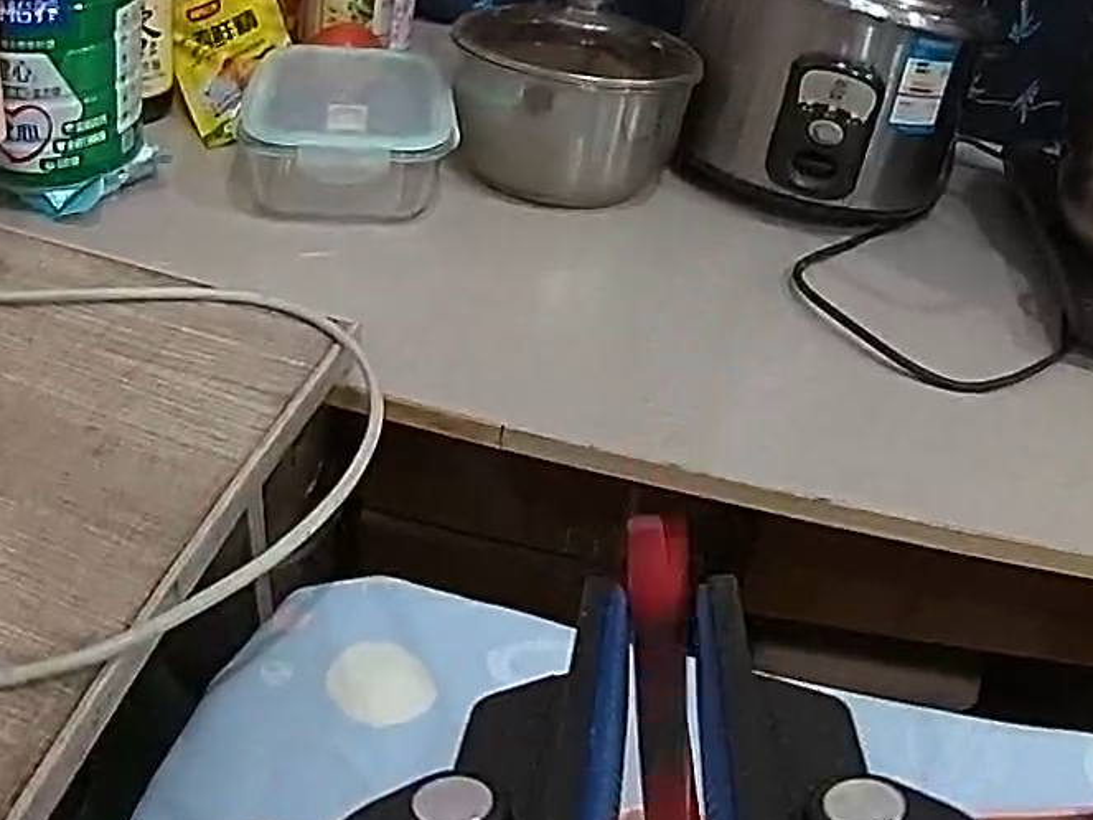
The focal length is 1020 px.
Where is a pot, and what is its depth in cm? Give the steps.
Pixel: (572, 101)
Endpoints: (456, 98), (698, 84)
Apparent size = √((698 - 456)² + (98 - 84)²) = 242 px
Physical size ≈ 17.6 cm
Depth = focal length · physical size / apparent size = 1020 · 17.6 / 242 = 74.2 cm
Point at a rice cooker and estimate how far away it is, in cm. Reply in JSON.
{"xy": [838, 18], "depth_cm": 69.8}
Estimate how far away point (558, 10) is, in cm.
72.2
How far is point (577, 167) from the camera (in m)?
0.727
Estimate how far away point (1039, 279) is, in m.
0.809
